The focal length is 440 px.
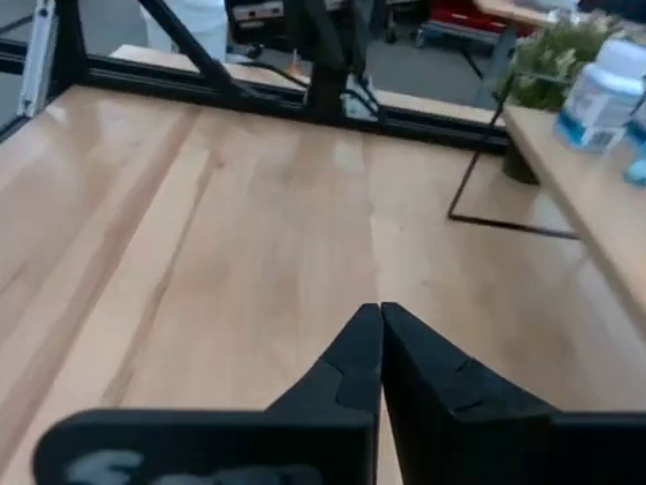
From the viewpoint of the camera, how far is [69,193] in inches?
17.66

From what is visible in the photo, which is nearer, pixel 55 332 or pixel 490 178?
pixel 55 332

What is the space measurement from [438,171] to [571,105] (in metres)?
0.240

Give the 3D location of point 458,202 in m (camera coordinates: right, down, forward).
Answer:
(0.174, -0.051, 0.556)

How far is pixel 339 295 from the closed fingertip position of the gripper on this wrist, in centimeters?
29.5

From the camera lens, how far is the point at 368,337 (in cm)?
8.3

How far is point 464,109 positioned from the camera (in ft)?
2.590

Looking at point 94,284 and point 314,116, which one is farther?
point 314,116

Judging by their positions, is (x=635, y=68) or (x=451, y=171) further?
(x=451, y=171)

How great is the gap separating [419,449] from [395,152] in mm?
590

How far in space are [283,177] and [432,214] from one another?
188mm

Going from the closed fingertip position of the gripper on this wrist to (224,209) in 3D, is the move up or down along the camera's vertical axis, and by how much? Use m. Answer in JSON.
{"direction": "up", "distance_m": 0.054}

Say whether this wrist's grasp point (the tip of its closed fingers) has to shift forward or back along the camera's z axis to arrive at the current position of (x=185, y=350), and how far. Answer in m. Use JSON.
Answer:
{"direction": "forward", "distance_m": 0.224}

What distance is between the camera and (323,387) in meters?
0.064

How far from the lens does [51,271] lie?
1.213 ft

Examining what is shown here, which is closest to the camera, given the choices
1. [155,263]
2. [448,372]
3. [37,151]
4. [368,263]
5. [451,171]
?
[448,372]

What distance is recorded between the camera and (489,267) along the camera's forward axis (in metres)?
0.468

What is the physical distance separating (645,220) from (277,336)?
0.945 feet

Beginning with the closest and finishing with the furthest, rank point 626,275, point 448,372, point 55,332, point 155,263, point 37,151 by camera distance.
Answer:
point 448,372, point 626,275, point 55,332, point 155,263, point 37,151

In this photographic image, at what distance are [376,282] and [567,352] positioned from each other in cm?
18.7

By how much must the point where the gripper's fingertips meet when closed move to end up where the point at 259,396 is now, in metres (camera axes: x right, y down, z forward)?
(-0.060, 0.092, 0.206)

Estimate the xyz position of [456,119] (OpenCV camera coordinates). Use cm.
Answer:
(22.2, -20.3, 71.4)

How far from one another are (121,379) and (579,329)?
409 mm

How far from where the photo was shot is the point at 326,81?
0.628 m

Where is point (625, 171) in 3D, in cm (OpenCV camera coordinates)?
(25.6, -6.0, 35.9)

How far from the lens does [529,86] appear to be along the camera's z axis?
0.521m

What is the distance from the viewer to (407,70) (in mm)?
3293
